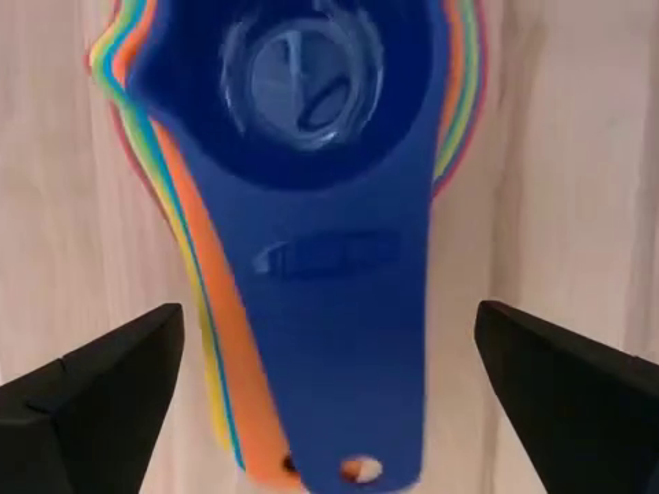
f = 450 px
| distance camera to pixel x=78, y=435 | 6.1 centimetres |
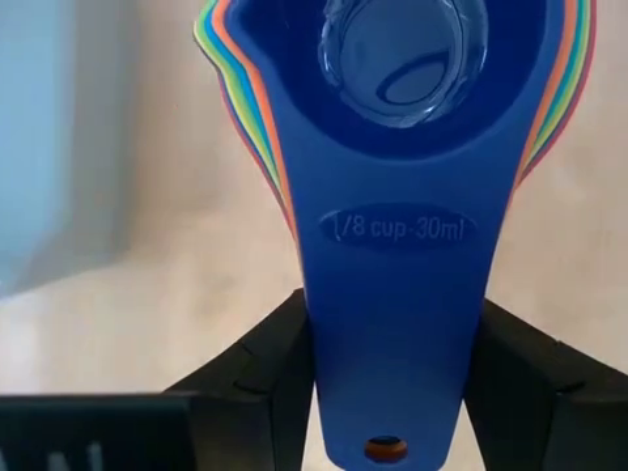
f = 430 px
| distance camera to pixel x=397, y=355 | 8.5 centimetres |
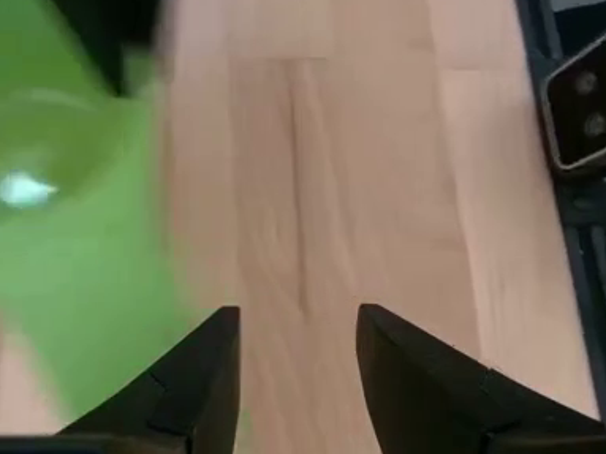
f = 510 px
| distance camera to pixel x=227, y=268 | 19.7 centimetres |
